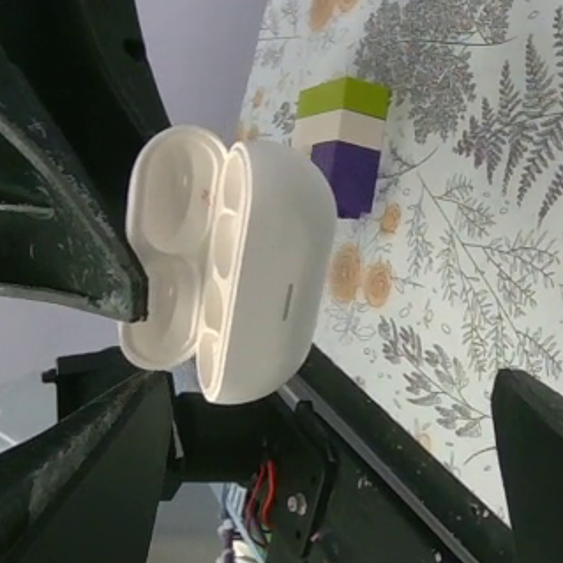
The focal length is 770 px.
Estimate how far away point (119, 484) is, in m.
0.115
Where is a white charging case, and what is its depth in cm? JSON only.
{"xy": [230, 223], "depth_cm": 17.6}
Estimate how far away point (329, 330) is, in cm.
50.0
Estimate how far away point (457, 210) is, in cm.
39.8
